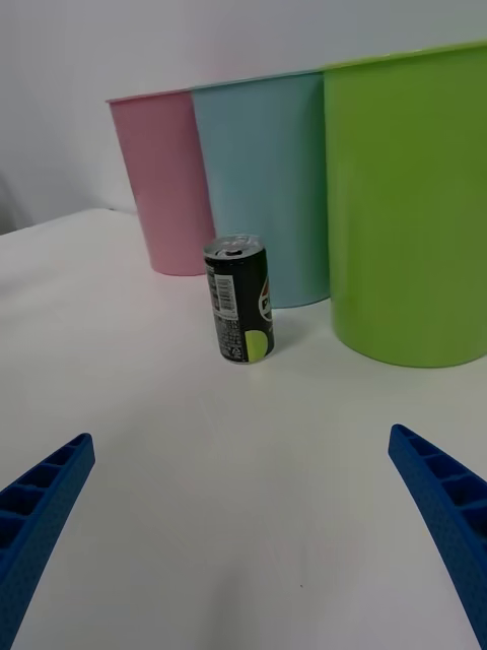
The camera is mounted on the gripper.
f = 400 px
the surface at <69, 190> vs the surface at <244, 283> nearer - the surface at <244, 283>
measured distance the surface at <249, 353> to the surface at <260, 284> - 2.5 inches
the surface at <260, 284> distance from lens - 12.8 inches
